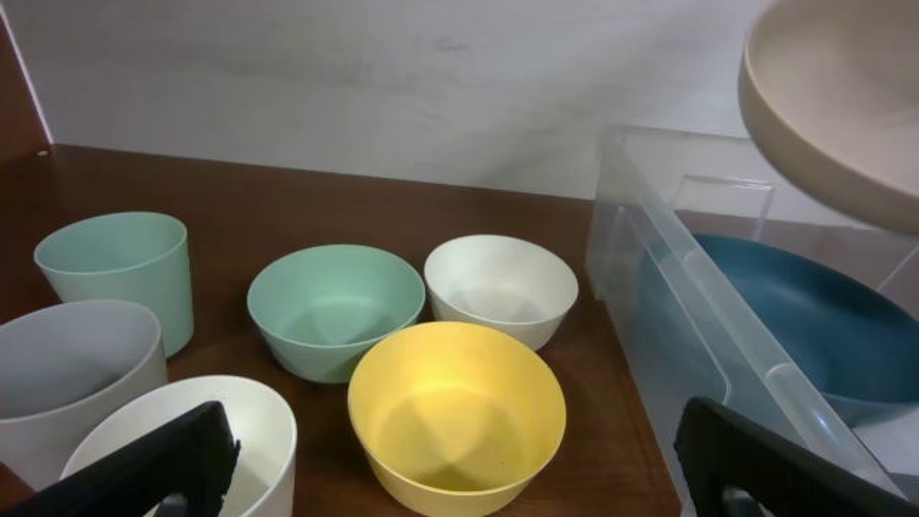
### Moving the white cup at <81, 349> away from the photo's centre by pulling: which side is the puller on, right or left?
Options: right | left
left

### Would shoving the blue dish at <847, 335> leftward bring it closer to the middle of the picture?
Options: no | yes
yes

